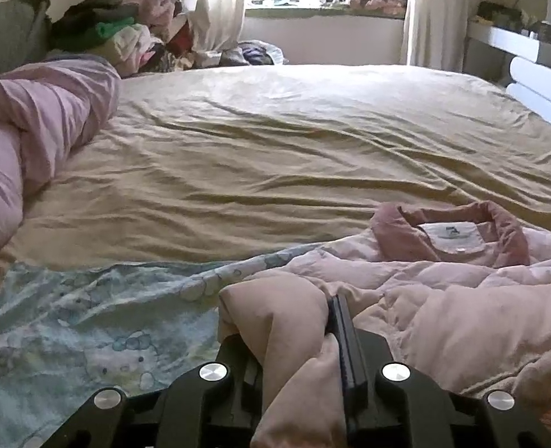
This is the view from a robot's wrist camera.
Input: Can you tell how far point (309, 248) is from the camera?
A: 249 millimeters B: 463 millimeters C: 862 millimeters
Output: B: 463 millimeters
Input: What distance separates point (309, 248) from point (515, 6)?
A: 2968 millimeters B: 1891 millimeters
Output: A: 2968 millimeters
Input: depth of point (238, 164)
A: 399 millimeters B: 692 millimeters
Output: B: 692 millimeters
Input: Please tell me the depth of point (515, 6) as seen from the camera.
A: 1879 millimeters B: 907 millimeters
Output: A: 1879 millimeters
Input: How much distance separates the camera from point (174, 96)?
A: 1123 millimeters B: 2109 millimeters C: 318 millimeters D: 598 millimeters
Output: A: 1123 millimeters
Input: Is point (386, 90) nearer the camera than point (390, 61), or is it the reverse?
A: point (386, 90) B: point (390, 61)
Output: A: point (386, 90)
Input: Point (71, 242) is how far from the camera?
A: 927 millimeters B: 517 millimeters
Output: B: 517 millimeters
